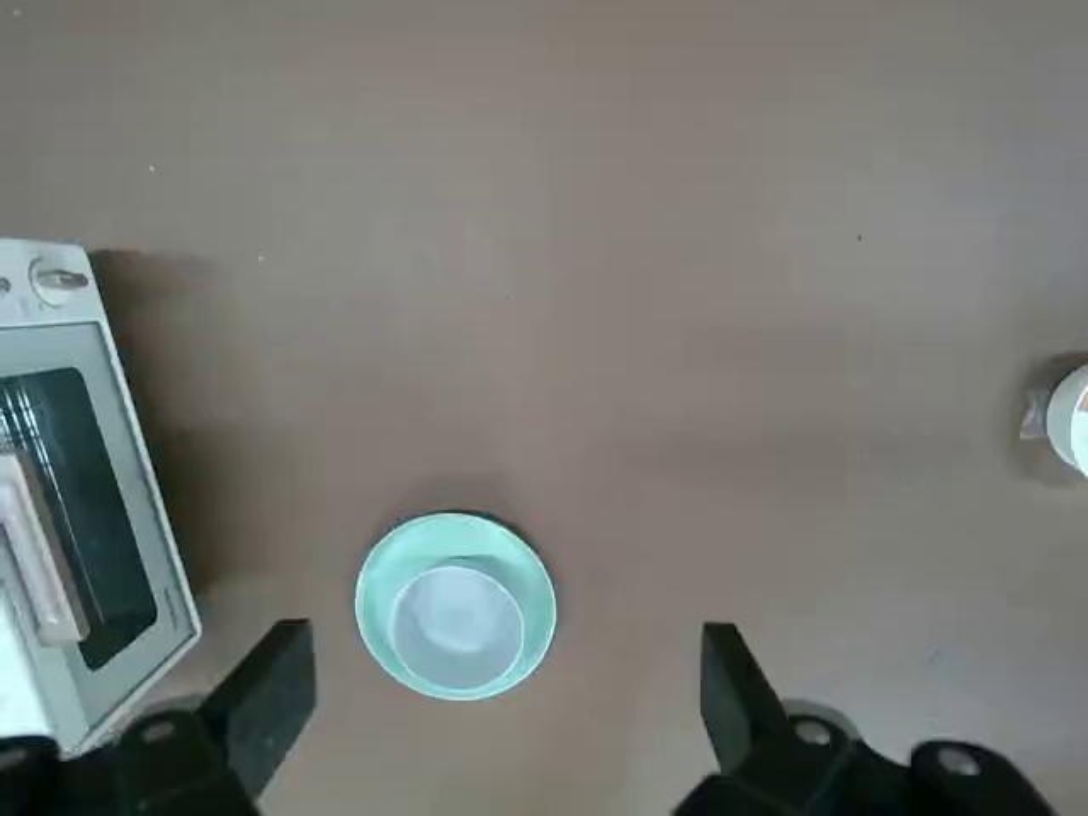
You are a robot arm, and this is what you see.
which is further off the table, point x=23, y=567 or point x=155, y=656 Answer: point x=23, y=567
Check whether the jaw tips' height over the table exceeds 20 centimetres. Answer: yes
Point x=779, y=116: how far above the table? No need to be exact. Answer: 0 centimetres
